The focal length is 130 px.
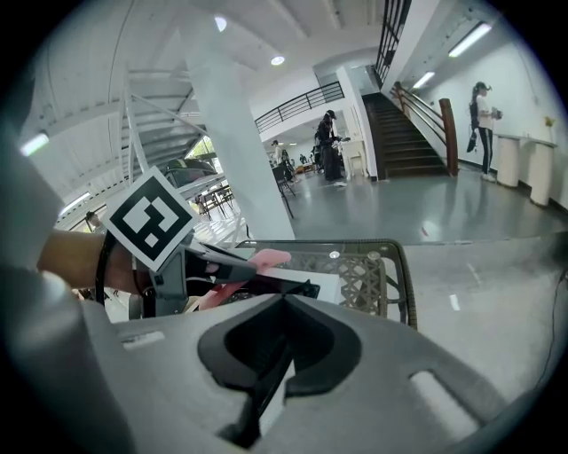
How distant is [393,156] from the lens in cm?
196.3

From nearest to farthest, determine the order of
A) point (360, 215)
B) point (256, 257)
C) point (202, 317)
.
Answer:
point (202, 317) → point (256, 257) → point (360, 215)

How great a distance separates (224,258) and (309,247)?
1.058ft

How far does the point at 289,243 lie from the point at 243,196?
1.741 feet

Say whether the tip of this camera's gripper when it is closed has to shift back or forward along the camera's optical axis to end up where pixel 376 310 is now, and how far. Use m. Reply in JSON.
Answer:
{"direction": "forward", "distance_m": 0.091}

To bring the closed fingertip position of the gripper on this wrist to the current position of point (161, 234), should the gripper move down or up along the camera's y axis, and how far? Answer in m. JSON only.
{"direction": "up", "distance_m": 0.048}

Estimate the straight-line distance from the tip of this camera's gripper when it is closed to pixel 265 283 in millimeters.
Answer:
132

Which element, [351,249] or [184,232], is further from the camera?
[351,249]

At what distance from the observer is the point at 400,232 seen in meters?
0.892

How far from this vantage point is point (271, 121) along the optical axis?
4892 mm

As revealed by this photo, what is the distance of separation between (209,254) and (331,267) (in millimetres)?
301

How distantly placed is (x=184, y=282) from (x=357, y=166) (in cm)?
346.6

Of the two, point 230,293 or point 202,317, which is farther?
point 230,293

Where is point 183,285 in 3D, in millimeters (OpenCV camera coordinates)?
(-97, 54, 102)

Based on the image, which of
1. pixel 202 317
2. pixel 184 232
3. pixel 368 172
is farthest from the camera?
pixel 368 172

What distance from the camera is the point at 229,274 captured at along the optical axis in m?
0.156

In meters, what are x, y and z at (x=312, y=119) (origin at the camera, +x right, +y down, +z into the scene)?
(1.072, -4.421, 4.468)

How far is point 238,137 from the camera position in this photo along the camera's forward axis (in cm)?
69.7

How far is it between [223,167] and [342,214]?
1.304 m

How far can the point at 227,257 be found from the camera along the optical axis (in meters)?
0.165

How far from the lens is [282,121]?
15.722ft

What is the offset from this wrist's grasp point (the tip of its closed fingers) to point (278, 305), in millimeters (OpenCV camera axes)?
(1, 4, -15)

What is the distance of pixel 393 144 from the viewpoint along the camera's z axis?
1.992m

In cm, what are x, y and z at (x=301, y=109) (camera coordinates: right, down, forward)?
(62.3, -494.9, 445.3)

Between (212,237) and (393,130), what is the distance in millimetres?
3969

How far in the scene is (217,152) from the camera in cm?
74.4

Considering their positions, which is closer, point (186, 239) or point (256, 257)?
point (186, 239)
